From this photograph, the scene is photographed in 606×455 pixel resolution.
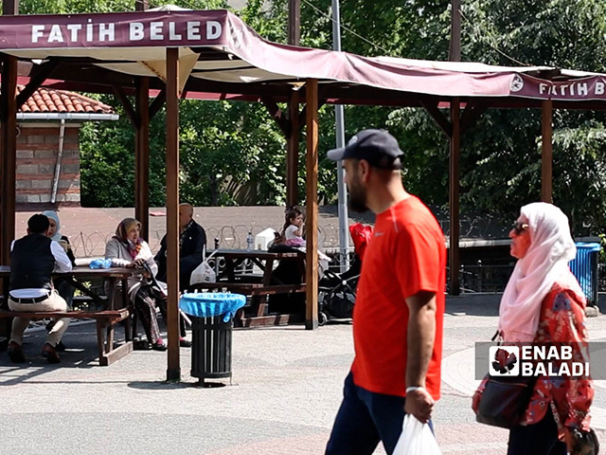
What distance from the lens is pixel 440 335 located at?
4799 millimetres

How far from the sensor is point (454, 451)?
7702mm

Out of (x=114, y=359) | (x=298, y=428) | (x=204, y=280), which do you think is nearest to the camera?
(x=298, y=428)

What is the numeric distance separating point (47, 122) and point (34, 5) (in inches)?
649

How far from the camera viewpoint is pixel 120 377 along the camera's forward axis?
420 inches

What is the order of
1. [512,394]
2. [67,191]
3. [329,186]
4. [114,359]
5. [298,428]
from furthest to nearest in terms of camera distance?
[329,186]
[67,191]
[114,359]
[298,428]
[512,394]

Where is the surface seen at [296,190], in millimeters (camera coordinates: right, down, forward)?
(-94, -575, 17926)

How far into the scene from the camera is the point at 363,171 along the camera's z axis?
4.84 metres

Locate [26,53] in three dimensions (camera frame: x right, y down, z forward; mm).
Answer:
(-2908, -1824, 12304)

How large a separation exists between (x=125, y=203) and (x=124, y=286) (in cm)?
2680

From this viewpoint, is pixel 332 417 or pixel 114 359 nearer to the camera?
pixel 332 417

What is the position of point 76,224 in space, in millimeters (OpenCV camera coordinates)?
(-4649, -68, 24009)

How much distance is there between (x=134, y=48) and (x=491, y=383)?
7.16 metres

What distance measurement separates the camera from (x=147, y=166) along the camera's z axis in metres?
16.3

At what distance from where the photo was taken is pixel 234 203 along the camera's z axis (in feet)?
141

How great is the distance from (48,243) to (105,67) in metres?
3.79

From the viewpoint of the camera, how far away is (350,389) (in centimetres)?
504

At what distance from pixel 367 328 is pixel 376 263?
10.6 inches

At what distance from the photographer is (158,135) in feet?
130

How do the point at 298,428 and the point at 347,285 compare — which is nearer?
the point at 298,428

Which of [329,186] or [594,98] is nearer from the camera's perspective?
[594,98]

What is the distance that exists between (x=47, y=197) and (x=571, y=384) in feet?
72.9

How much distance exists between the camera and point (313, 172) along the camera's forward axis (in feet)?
45.7
